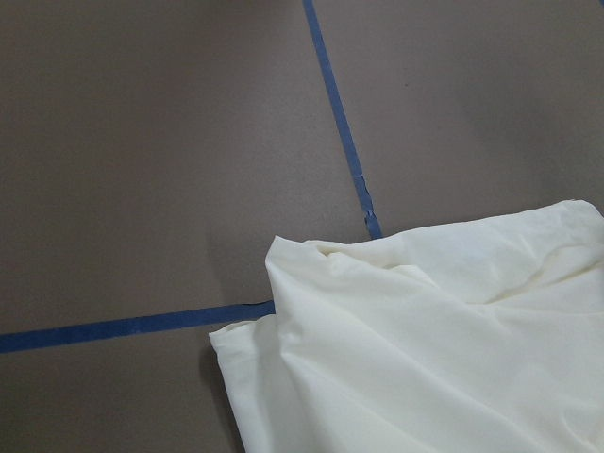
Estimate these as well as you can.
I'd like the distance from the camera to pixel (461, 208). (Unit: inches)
13.8 inches

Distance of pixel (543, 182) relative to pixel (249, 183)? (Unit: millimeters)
260 millimeters

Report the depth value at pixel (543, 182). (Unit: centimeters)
38.6 centimeters

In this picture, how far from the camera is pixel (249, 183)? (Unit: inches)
12.4 inches

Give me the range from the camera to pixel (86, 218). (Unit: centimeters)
27.5 centimeters

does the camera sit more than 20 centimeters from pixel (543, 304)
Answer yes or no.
Yes

